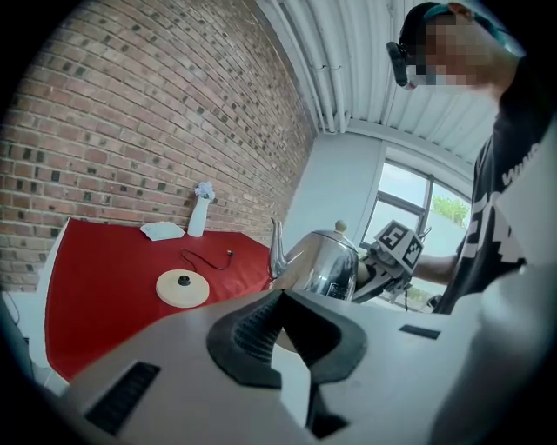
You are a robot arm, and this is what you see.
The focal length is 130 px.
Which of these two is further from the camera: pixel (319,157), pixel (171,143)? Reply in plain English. Pixel (319,157) is further.
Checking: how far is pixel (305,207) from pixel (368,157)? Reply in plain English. Around 126 cm.
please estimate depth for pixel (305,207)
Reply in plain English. The depth is 198 cm.
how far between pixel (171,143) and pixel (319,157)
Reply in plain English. About 199 cm apart.
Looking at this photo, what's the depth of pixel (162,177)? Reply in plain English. I'd say 53 cm.
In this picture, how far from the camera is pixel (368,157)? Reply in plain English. That's 165 cm.
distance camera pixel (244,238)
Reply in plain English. Around 109 cm.
